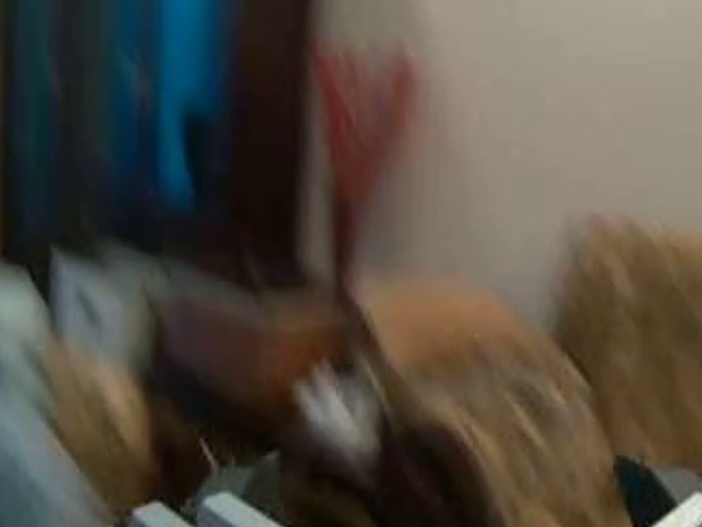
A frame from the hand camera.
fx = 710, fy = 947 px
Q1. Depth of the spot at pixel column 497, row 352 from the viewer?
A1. 1830mm

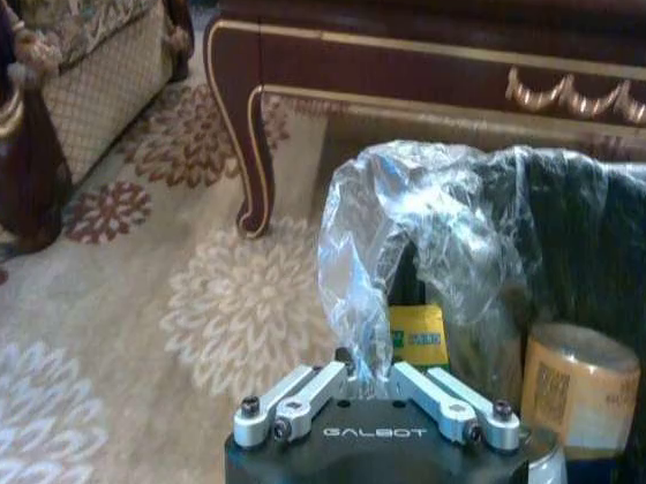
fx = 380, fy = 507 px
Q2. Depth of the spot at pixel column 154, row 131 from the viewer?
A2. 1298mm

